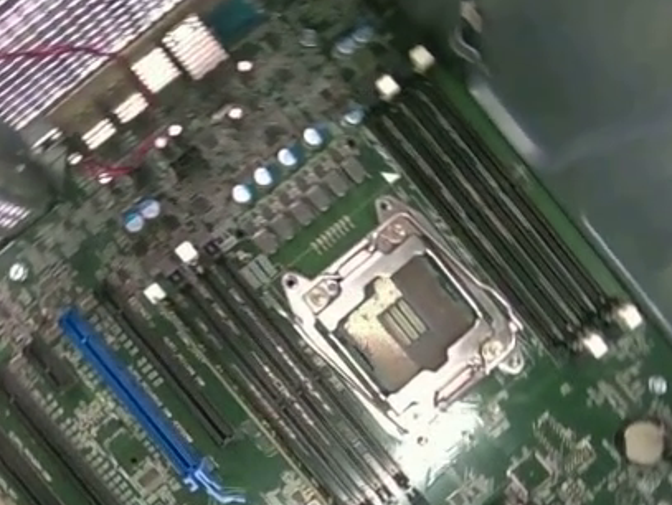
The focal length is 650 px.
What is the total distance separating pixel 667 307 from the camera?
304 mm

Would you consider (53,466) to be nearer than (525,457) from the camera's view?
Yes

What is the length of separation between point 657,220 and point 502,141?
0.263 ft

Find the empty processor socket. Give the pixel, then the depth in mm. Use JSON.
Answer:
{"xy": [410, 311], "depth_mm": 304}

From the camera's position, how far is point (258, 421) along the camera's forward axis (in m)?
0.283

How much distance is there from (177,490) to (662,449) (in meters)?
0.229

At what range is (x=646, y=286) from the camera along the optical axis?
1.006 ft

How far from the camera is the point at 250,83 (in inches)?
11.98

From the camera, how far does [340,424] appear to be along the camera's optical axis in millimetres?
297

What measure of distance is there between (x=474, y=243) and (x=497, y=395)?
0.072 m

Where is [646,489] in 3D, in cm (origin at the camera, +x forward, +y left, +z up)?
(31.5, -14.7, -11.3)

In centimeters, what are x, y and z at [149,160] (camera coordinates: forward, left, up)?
(29.6, 8.6, 4.2)

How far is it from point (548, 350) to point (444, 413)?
57mm

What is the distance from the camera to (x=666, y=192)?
25.1 cm

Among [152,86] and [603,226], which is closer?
[152,86]

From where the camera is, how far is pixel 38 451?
28.1cm

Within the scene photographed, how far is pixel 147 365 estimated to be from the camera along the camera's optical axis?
0.947ft

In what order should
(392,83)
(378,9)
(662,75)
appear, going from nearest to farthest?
1. (662,75)
2. (392,83)
3. (378,9)
